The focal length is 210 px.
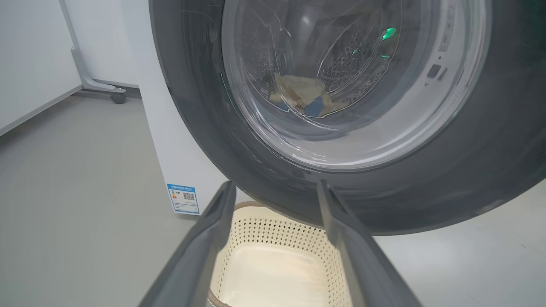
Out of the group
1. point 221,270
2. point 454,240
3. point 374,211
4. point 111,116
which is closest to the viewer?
point 374,211

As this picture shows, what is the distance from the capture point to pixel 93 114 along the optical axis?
2.711 feet

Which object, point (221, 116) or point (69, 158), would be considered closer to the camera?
point (221, 116)

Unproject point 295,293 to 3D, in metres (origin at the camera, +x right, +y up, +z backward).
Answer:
(0.046, -0.301, -0.428)

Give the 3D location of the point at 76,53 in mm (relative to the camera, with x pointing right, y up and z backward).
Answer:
(-770, 378, -768)

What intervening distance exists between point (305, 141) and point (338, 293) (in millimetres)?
296

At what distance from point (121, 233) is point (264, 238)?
0.334 m

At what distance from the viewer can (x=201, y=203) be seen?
47.9 cm

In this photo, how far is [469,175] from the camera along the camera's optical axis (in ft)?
0.759

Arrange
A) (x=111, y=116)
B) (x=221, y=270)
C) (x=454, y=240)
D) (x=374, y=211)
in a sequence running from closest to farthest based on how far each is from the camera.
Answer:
(x=374, y=211) < (x=221, y=270) < (x=454, y=240) < (x=111, y=116)

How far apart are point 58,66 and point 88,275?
0.790m

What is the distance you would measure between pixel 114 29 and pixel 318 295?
1033 millimetres

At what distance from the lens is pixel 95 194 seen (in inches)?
21.31

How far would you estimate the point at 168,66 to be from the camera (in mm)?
269

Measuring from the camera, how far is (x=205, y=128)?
0.322 meters

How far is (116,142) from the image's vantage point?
2.336ft

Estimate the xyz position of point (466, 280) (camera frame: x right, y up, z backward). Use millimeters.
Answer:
(494, -333, -501)

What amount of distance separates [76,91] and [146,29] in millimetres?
876

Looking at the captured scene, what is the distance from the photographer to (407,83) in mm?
314

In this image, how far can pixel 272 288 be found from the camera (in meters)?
0.431

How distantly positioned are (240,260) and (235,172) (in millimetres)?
250

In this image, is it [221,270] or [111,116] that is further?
[111,116]
